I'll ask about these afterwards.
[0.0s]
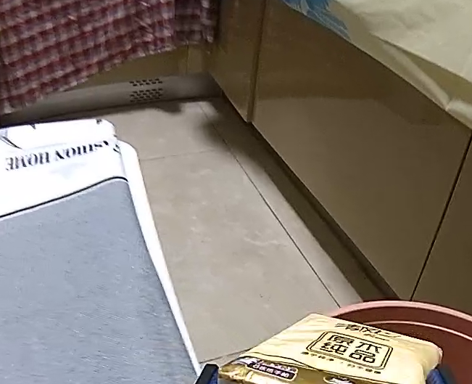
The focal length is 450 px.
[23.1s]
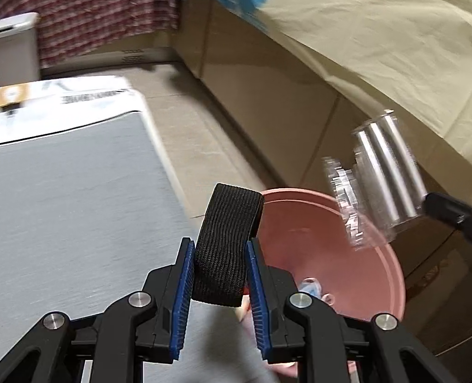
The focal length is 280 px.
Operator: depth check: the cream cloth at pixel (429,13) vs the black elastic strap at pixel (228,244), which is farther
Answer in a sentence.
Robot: Depth comparison of the cream cloth at pixel (429,13) and the black elastic strap at pixel (228,244): the farther is the cream cloth.
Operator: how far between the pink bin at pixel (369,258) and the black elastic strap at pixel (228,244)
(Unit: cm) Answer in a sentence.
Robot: The distance separating the pink bin at pixel (369,258) and the black elastic strap at pixel (228,244) is roughly 31.4 centimeters.
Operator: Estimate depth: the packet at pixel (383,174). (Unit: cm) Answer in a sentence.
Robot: Relative to the camera, the packet at pixel (383,174) sits at a depth of 21.9 centimeters.
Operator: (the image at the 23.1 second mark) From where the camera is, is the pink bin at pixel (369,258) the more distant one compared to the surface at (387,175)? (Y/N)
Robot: Y
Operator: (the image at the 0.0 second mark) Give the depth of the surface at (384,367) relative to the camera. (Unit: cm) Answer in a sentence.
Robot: The depth of the surface at (384,367) is 10.8 centimeters.
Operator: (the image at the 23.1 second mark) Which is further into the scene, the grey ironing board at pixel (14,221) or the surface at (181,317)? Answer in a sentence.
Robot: Looking at the grey ironing board at pixel (14,221) and the surface at (181,317), the one further back is the grey ironing board at pixel (14,221).
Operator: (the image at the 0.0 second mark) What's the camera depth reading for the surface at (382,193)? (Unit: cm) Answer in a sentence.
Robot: The camera is separated from the surface at (382,193) by 57.6 centimeters.
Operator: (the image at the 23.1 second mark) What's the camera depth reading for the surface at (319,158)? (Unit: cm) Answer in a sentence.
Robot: Seen from the camera, the surface at (319,158) lies at a depth of 54.7 centimeters.
